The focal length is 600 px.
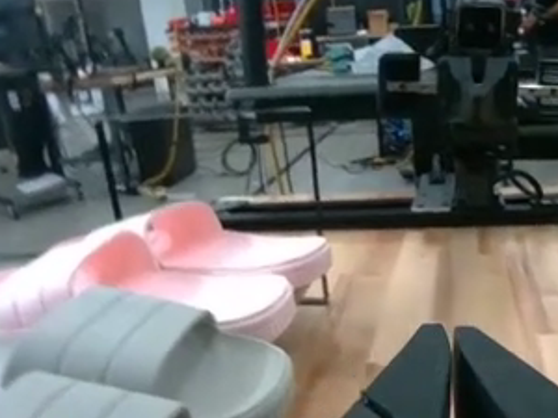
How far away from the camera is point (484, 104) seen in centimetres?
51.9

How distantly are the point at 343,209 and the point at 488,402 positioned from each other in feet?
1.825

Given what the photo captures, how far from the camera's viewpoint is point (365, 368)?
14.52 inches

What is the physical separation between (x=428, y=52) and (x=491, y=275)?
0.766ft

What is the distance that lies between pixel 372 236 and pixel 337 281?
3.21 inches

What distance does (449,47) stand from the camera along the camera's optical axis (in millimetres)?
527

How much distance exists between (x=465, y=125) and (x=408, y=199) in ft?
0.357

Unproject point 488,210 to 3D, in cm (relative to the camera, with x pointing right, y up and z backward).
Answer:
(19.5, -0.1, -54.1)

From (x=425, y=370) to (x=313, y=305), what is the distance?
0.376 meters

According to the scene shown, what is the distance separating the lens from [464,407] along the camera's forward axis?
0.083m

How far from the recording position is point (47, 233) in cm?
306.2

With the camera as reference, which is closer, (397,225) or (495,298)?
(495,298)

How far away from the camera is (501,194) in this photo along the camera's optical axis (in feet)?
1.895

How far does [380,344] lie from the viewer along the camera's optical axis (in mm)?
391

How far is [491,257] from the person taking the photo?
1.554 ft

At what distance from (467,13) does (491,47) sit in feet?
0.114

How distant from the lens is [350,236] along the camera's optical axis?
0.552 m

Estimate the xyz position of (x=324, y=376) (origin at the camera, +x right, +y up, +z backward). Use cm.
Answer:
(2.9, -10.4, -37.1)

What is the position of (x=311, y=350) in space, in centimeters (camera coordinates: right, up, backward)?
(2.2, -9.4, -39.9)
